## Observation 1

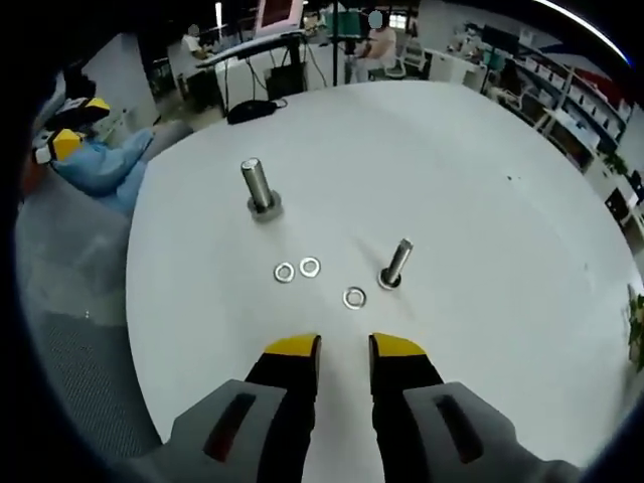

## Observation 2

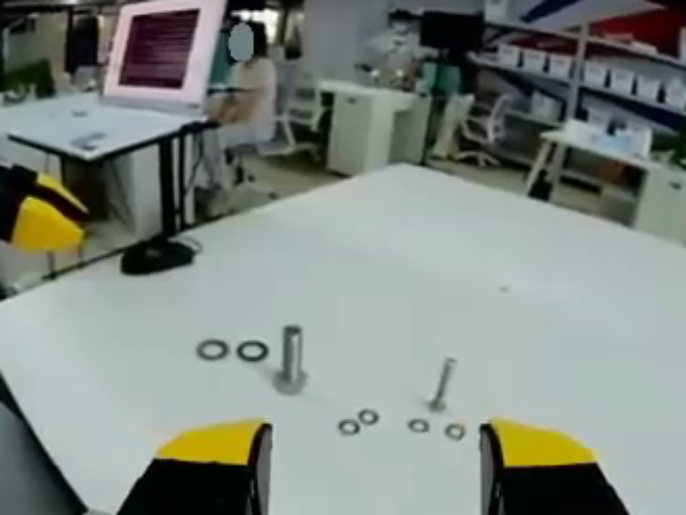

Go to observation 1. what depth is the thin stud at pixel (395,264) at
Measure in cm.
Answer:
14.3 centimetres
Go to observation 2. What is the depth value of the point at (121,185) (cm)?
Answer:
213.8 centimetres
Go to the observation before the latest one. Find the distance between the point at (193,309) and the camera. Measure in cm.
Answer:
16.1 centimetres
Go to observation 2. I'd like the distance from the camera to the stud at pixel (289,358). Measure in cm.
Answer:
40.2 centimetres
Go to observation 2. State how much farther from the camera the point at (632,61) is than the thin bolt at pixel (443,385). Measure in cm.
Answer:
344.5 centimetres
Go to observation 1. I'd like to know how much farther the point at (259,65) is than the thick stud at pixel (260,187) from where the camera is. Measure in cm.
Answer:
113.7 centimetres
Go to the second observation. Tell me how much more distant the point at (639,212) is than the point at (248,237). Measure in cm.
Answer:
168.2 centimetres
